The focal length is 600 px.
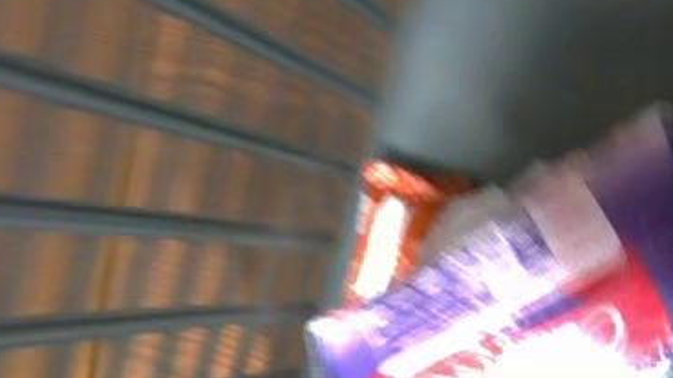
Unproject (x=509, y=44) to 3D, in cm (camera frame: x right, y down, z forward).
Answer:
(8.1, -6.7, 27.9)

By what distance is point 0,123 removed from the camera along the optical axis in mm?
165

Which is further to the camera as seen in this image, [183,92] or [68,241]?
[183,92]

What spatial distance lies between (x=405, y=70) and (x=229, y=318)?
0.146 meters

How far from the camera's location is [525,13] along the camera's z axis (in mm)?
277

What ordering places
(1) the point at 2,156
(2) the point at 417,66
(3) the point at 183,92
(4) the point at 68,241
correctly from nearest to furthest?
1. (1) the point at 2,156
2. (4) the point at 68,241
3. (3) the point at 183,92
4. (2) the point at 417,66

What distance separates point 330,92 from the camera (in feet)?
0.881

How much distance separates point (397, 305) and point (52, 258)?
0.343ft

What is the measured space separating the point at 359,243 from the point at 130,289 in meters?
0.120

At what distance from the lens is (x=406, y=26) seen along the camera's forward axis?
0.299 meters

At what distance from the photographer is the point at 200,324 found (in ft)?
0.786

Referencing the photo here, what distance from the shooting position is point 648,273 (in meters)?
0.141

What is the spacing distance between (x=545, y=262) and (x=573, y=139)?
13.0 cm

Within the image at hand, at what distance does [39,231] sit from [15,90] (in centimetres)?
4.0

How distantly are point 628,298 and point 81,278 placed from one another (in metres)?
0.162

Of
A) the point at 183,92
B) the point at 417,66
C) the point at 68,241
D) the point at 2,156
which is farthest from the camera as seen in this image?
the point at 417,66

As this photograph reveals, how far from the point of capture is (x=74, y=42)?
0.175 meters

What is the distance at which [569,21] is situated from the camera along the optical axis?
0.268 m

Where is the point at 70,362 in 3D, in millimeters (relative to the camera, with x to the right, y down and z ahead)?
(-87, 57, 197)

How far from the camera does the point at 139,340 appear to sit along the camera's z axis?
0.217 meters

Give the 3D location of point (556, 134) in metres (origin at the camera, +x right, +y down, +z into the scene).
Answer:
(0.100, -0.025, 0.265)

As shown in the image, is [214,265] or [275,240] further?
[275,240]

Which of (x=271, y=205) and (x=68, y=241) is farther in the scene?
(x=271, y=205)
